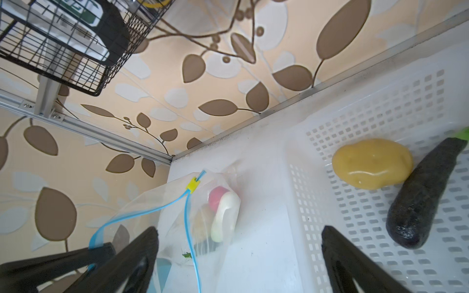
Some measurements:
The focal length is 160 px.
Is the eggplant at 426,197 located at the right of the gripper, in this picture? yes
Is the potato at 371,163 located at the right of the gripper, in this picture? yes
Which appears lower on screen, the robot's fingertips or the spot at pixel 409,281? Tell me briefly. In the image, the spot at pixel 409,281 appears lower than the robot's fingertips.
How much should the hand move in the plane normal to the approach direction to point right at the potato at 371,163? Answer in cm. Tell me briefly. Go 18.2 cm right and 3.8 cm down.
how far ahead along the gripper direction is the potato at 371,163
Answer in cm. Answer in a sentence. Measured along the approach axis, the fingertips are short of the potato at 371,163 by 12.6 cm.
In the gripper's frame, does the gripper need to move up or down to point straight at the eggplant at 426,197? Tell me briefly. Shift down.
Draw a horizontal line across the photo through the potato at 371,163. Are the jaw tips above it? No.
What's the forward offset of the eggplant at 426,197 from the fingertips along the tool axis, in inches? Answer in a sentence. Along the tool axis, the eggplant at 426,197 sits beyond the tool tip by 3.2 in.
